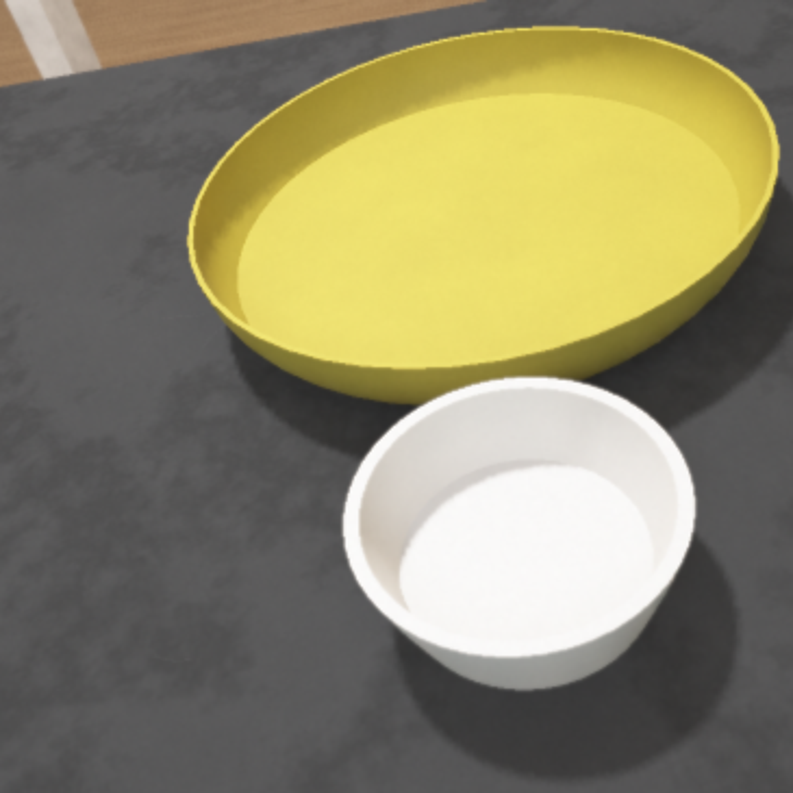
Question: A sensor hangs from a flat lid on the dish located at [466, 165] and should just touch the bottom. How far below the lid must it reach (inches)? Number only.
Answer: 0.7

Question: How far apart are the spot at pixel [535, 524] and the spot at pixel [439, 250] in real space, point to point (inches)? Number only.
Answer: 3.7

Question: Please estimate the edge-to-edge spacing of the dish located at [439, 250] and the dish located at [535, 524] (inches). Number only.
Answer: 0.2

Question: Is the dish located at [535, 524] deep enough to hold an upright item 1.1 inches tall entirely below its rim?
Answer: no

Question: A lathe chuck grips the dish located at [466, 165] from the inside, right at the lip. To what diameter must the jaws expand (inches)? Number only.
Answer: 5.8

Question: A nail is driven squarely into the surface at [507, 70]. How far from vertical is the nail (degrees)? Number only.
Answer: 65

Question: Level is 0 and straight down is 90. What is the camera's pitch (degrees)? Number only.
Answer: 44

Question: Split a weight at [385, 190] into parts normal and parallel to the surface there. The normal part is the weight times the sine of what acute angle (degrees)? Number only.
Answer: 90

